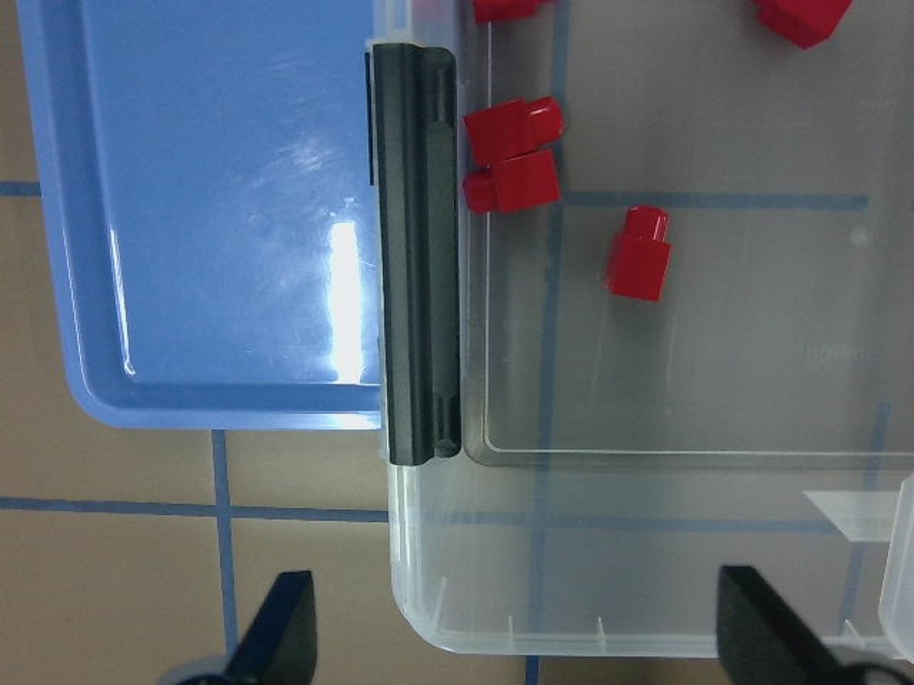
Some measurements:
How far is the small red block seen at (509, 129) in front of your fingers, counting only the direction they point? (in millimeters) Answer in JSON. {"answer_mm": 255}
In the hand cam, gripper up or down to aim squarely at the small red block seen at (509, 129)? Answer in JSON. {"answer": "up"}
